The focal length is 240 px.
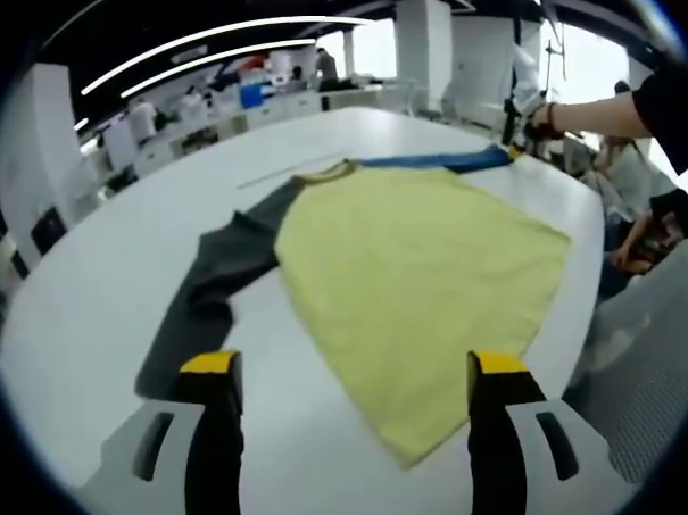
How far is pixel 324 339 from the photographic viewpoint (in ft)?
0.64

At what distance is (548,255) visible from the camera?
0.23 meters

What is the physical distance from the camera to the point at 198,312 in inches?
8.75

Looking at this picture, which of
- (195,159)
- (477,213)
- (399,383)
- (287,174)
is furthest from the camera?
(195,159)

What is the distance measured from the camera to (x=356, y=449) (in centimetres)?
12.6

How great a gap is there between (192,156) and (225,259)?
2.481 feet

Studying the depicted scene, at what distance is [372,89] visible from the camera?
89.76 inches

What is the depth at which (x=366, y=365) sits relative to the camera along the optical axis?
0.17 meters

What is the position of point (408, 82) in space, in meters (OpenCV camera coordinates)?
(0.691, -1.908, 2.062)

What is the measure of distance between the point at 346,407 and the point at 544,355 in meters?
0.18

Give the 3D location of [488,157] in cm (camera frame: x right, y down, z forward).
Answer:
(33.2, -23.0, 45.1)

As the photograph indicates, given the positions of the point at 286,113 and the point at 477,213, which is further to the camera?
the point at 286,113

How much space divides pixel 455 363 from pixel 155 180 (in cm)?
95.6

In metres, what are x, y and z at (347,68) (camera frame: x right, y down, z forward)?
(0.037, -4.357, 4.348)

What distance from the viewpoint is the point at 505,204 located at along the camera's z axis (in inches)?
12.83

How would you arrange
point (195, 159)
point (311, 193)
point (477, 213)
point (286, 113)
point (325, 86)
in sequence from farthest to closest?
point (325, 86) > point (286, 113) > point (195, 159) > point (311, 193) > point (477, 213)

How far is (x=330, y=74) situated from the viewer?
143.31 inches

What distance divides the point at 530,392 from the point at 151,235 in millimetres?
537

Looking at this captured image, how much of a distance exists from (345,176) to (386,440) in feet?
1.28

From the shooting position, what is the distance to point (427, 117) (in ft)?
9.22

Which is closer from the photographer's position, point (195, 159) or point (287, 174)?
point (287, 174)

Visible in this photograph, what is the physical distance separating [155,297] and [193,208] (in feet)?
0.74

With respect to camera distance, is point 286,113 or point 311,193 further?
point 286,113
